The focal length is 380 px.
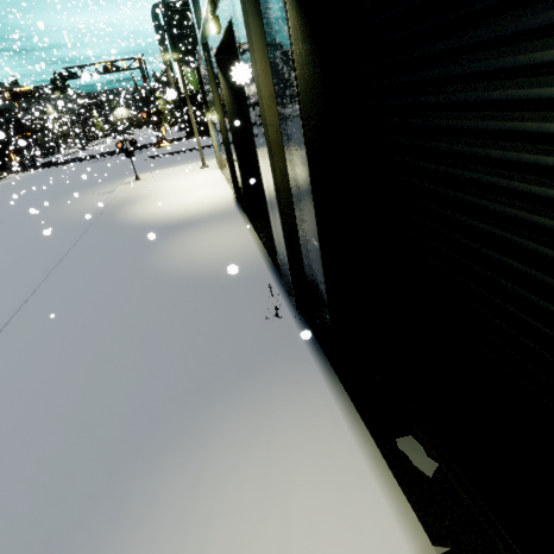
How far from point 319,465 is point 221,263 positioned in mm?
5227

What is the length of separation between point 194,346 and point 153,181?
16.5m

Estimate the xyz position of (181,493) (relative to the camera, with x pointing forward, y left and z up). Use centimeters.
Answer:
(350, 82, -186)

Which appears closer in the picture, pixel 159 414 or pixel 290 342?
pixel 159 414

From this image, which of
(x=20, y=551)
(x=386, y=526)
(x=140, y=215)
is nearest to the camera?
(x=386, y=526)

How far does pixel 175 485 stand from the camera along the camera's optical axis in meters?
3.58

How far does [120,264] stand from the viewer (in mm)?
9131

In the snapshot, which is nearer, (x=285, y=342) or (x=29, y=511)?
(x=29, y=511)

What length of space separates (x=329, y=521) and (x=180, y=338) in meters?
3.40

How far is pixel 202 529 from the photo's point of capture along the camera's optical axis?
3.20 metres

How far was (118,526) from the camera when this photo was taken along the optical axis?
11.0ft

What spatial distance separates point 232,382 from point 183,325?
1.75 meters

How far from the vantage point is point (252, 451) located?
3741 millimetres

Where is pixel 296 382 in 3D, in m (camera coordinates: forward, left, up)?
(4.44, -0.23, -1.18)

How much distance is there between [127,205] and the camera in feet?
50.5

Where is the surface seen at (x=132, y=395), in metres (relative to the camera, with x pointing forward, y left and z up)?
(4.81, 1.74, -1.41)

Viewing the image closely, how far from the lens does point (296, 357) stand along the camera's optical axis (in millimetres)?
4835

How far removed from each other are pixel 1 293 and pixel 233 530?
9.21 meters

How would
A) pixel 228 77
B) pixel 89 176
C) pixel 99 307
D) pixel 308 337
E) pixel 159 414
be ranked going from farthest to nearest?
1. pixel 89 176
2. pixel 228 77
3. pixel 99 307
4. pixel 308 337
5. pixel 159 414

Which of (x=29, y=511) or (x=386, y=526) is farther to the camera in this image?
(x=29, y=511)

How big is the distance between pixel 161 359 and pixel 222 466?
2.10m

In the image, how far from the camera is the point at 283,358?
486 centimetres

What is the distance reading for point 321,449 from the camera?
142 inches
